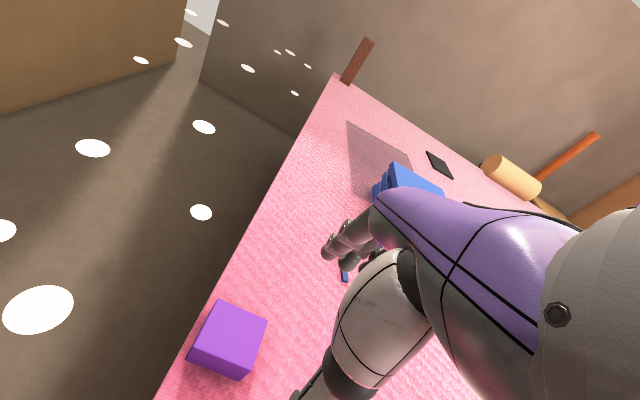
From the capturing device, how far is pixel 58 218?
3.651 feet

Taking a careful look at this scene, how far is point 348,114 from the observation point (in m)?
1.361

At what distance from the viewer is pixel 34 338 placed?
0.854m

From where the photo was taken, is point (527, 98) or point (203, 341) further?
point (527, 98)

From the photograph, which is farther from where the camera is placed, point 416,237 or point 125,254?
point 125,254

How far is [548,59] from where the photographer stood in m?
1.897

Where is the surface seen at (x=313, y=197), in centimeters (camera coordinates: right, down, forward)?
(-1.8, -0.7, 75.2)

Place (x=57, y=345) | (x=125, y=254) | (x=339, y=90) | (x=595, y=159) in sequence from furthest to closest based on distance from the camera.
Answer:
(x=595, y=159), (x=339, y=90), (x=125, y=254), (x=57, y=345)

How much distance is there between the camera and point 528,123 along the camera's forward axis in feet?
7.062

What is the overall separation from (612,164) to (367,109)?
2191 mm

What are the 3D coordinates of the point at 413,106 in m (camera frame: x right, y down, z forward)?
(0.745, -0.745, 2.212)

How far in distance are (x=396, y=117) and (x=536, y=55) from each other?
1.085 m

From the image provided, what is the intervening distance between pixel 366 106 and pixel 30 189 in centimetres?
161.1

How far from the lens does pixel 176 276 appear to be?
119.1 centimetres

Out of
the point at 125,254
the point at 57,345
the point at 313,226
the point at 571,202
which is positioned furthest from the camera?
the point at 571,202

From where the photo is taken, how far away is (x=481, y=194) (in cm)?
158.8

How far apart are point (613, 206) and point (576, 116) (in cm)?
86.1

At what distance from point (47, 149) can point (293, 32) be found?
5.396 feet

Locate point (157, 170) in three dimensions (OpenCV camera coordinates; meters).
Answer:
(-0.889, -0.161, 1.519)

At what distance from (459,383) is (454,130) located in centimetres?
210.8

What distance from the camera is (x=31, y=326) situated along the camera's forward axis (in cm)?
33.1

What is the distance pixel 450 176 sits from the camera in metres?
1.479

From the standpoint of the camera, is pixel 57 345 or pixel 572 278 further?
pixel 57 345
